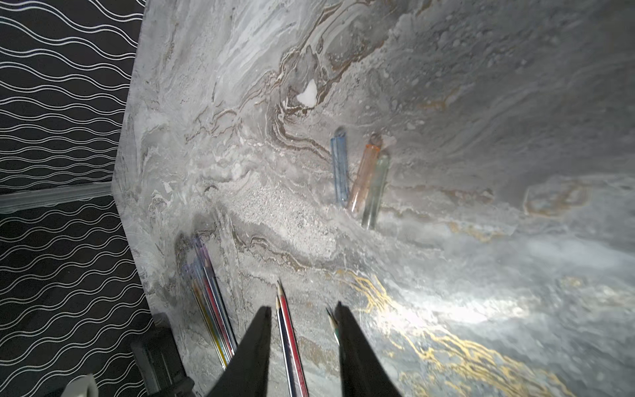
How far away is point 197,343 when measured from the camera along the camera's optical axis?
0.463 metres

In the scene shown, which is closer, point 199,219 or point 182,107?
point 182,107

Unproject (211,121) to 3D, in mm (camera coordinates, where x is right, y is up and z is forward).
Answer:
(-121, 85, 281)

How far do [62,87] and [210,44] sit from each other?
0.422 m

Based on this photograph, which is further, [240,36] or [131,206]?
[131,206]

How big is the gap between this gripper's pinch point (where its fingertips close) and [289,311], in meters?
0.170

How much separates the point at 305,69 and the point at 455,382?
0.237m

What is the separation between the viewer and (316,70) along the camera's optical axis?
0.174m

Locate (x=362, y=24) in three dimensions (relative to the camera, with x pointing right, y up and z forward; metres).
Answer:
(0.037, 0.104, 0.147)

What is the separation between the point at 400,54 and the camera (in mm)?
136

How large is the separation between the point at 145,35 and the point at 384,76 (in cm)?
42.0

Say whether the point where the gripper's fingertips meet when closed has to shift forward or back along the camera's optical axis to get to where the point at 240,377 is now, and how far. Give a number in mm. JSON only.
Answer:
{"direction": "back", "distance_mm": 35}

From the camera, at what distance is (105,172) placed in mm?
727

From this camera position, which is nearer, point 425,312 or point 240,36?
point 425,312

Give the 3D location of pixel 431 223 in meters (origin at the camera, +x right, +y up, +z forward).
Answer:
(0.079, -0.017, 0.141)

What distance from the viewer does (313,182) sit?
0.643ft

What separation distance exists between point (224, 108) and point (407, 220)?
227 millimetres

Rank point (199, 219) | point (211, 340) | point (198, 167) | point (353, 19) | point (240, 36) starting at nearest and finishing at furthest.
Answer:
point (353, 19)
point (240, 36)
point (198, 167)
point (199, 219)
point (211, 340)

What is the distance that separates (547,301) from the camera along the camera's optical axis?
11.3 cm

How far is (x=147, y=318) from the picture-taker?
726 millimetres

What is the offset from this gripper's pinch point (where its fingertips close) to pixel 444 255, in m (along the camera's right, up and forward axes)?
(0.086, 0.015, 0.044)

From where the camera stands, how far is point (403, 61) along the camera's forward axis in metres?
0.135

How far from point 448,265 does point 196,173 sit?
1.077 feet

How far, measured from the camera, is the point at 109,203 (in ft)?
2.552

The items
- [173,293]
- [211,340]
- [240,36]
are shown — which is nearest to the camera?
[240,36]

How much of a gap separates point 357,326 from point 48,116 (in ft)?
2.406

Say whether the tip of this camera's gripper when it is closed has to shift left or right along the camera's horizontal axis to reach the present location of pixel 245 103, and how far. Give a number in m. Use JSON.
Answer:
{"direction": "left", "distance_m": 0.066}
